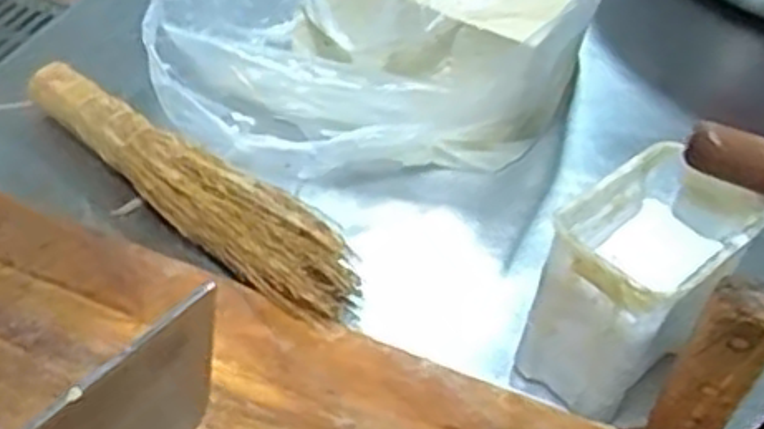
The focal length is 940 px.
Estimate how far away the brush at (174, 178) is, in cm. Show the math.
Edges: (29, 91), (358, 298)
Real size parallel to the image plane ≈ 22.0 cm
Apparent size = sqrt((358 - 29)^2 + (298 - 91)^2) = 389 px
Depth = focal length * real size / apparent size = 940 * 22.0 / 389 = 53.2 cm
